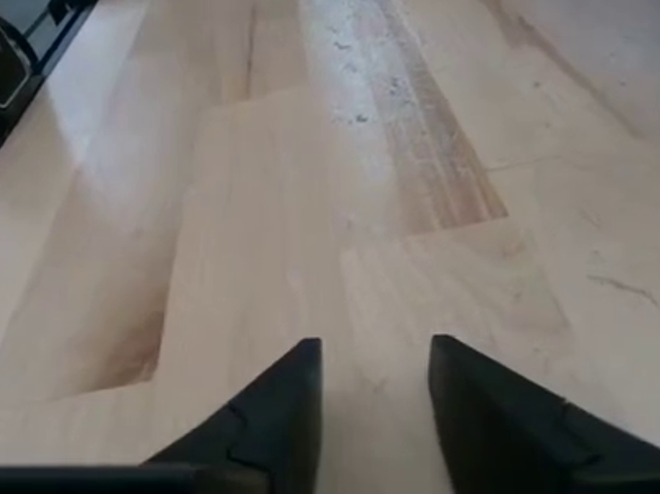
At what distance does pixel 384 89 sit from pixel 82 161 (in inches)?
4.89

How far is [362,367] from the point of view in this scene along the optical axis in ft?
0.38

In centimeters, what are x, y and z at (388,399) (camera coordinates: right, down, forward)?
(1.2, 3.2, 10.8)

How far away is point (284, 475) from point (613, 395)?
7.2 centimetres

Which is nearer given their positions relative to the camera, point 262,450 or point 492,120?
point 262,450

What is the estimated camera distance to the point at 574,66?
0.20 m

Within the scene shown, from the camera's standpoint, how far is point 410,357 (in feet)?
0.38

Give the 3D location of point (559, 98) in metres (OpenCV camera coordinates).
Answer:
(0.080, -0.051, 0.185)

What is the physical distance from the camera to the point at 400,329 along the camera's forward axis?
0.12 metres

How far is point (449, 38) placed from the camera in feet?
0.75

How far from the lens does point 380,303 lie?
0.13 m

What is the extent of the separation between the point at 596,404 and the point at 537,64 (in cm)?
14.7

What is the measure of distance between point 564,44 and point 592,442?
191mm

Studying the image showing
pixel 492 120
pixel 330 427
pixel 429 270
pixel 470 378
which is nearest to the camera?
pixel 470 378

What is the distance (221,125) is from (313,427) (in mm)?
154

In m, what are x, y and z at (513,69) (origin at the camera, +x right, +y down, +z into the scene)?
(0.070, -0.068, 0.205)

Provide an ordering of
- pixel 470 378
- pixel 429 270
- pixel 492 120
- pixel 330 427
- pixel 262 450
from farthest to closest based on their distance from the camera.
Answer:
1. pixel 492 120
2. pixel 429 270
3. pixel 330 427
4. pixel 470 378
5. pixel 262 450

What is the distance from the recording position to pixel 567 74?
0.643 ft

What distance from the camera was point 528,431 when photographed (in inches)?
2.56

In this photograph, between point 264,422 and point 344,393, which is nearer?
point 264,422

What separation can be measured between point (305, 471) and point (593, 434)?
1.58 inches

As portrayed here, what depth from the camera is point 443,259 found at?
0.13 m

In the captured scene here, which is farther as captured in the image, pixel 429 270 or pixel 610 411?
pixel 429 270
